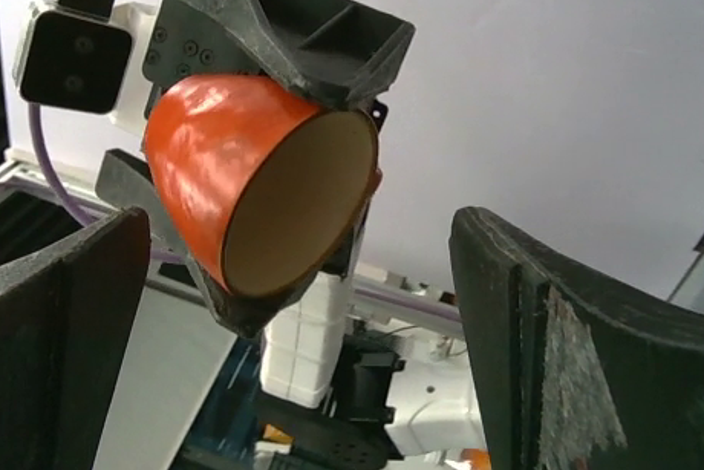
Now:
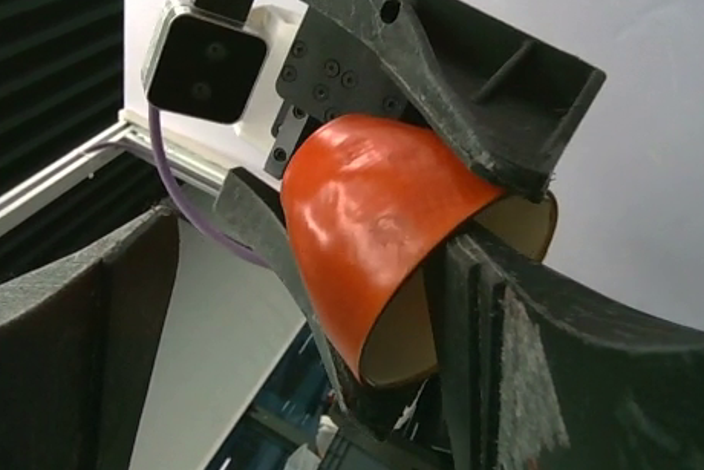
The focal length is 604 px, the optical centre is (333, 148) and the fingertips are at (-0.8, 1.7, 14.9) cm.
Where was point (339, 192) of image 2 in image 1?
[189, 131]
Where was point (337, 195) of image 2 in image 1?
[188, 134]
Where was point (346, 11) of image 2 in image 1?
out of view
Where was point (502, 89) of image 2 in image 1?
[329, 41]
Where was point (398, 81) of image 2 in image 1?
[238, 42]
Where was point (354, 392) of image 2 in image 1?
[224, 303]
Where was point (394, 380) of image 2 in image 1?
[263, 291]
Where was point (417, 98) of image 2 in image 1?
[251, 50]
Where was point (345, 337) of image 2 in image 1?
[206, 251]
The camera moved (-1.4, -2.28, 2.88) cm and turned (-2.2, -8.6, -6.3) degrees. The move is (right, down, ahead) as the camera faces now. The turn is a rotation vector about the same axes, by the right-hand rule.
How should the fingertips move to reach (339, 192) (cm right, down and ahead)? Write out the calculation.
Same point in image 1: (189, 131)
Lens distortion: small
Corrected for the turn = (189, 131) rotated by (2.2, 8.6, 6.3) degrees = (286, 98)
Shift in y = 98 - 192 = -94 px
Pixels from centre = 98 - 148 = -50 px
Depth = (focal length · move down - pixels from centre · move ahead) / shift = (604 · (-2.28) - (-50) · 2.88) / (-94) = (-1377.12 - (-144)) / (-94) = -1233.12 / (-94) = 13.1 cm
Right of the camera = (x - centre x) · depth / focal length = (339 - 333) · 13.1 / 604 = 0.1 cm
Down from the camera = (y - centre y) · depth / focal length = (192 - 148) · 13.1 / 604 = 1.0 cm
Offset = (right, down, depth) - fingertips = (0.1, 1.0, 13.1) - (-0.8, 1.7, 14.9) = (0.9, -0.7, -1.8) cm
Between the fingers? no
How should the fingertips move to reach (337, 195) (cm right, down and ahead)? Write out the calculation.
Same point in image 1: (188, 134)
Lens distortion: small
Corrected for the turn = (188, 134) rotated by (2.2, 8.6, 6.3) degrees = (284, 101)
Shift in y = 101 - 195 = -94 px
Pixels from centre = 101 - 148 = -47 px
Depth = (focal length · move down - pixels from centre · move ahead) / shift = (604 · (-2.28) - (-47) · 2.88) / (-94) = (-1377.12 - (-135.36)) / (-94) = -1241.76 / (-94) = 13.2 cm
Right of the camera = (x - centre x) · depth / focal length = (337 - 333) · 13.2 / 604 = 0.1 cm
Down from the camera = (y - centre y) · depth / focal length = (195 - 148) · 13.2 / 604 = 1.0 cm
Offset = (right, down, depth) - fingertips = (0.1, 1.0, 13.2) - (-0.8, 1.7, 14.9) = (0.9, -0.7, -1.7) cm
Between the fingers? maybe
